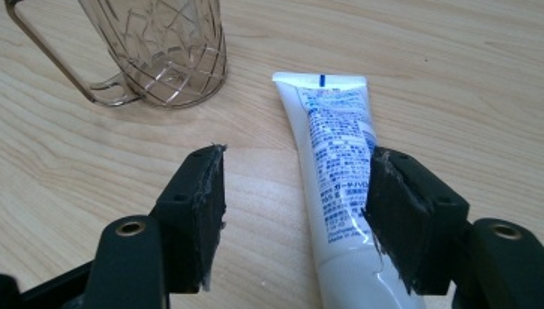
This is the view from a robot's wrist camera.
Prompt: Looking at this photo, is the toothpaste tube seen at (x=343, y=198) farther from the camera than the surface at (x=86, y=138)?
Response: no

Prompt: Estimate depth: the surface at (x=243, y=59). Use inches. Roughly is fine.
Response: approx. 10 inches

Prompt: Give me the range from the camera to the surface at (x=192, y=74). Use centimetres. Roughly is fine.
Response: approx. 20 centimetres

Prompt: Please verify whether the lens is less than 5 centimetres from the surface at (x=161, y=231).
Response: no

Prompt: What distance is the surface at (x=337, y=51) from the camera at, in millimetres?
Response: approx. 247 millimetres

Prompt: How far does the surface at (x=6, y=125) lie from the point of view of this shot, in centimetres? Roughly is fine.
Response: approx. 22 centimetres

